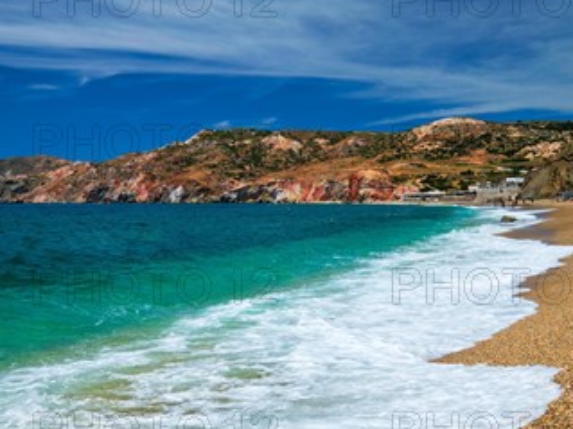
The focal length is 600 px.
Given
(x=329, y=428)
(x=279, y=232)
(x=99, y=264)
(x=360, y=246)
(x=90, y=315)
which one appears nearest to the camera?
(x=329, y=428)

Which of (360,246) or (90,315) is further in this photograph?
(360,246)

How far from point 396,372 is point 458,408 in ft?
7.53

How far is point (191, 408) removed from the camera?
9.08 m

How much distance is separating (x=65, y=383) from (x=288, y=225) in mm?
58290

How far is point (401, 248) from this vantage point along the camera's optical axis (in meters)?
37.4

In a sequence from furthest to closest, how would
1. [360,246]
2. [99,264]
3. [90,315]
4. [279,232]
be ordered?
1. [279,232]
2. [360,246]
3. [99,264]
4. [90,315]

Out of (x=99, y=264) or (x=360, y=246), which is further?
(x=360, y=246)

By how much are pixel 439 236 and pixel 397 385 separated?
1491 inches

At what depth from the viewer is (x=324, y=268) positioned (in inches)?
1119

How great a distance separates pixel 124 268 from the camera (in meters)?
28.1

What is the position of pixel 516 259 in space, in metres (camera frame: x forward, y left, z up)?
(28.81, -10.28, -2.01)

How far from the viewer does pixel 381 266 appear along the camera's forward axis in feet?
93.0

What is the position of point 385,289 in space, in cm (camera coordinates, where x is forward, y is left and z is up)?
(2098, -326, -255)

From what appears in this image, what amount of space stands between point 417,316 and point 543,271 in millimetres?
9697

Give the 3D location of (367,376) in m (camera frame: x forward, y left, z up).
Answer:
(10.83, -1.37, -2.82)

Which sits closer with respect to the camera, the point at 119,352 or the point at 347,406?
the point at 347,406

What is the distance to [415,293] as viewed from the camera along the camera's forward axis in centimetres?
1988

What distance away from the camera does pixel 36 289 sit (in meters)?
21.1

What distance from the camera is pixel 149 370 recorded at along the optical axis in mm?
11362

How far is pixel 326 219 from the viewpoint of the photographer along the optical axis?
265 ft

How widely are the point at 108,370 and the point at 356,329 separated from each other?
6.13m

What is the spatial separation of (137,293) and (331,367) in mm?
11393
